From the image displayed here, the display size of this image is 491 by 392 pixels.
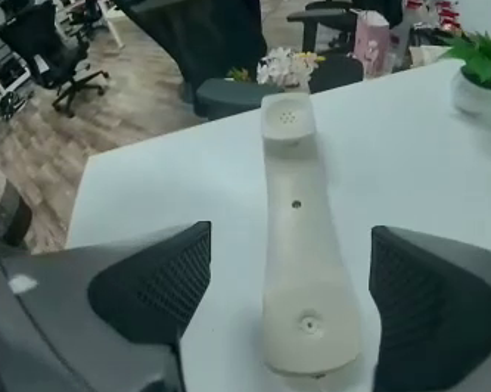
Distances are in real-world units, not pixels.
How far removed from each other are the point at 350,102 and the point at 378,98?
3.7cm

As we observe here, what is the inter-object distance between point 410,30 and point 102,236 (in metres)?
1.373

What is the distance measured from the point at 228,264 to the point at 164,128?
139.0cm

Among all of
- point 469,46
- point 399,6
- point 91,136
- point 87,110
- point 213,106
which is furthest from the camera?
point 87,110

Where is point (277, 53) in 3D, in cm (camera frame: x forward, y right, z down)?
(57.2, 8.6, -42.1)

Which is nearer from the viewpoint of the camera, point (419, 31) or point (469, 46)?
point (469, 46)

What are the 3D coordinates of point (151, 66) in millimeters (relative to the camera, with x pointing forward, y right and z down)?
(1857, -953, -1141)

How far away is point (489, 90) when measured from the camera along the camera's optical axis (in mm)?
126

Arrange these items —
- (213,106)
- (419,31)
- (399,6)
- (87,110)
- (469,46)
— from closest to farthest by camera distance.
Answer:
(469,46) → (213,106) → (419,31) → (399,6) → (87,110)

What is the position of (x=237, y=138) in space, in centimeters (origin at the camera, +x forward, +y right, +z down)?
(23.5, -0.9, -6.1)

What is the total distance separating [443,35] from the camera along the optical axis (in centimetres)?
59.5

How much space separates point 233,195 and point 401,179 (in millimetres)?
150

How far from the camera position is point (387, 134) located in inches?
7.50

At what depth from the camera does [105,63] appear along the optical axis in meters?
2.123

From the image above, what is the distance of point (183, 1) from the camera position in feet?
2.034

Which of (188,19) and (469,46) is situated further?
(188,19)

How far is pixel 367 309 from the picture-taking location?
5.47 inches

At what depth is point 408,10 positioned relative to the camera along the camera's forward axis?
34.00 inches

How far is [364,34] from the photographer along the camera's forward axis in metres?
0.753

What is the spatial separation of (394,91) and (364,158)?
11.6 cm

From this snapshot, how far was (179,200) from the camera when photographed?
0.707ft

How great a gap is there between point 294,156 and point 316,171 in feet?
0.072
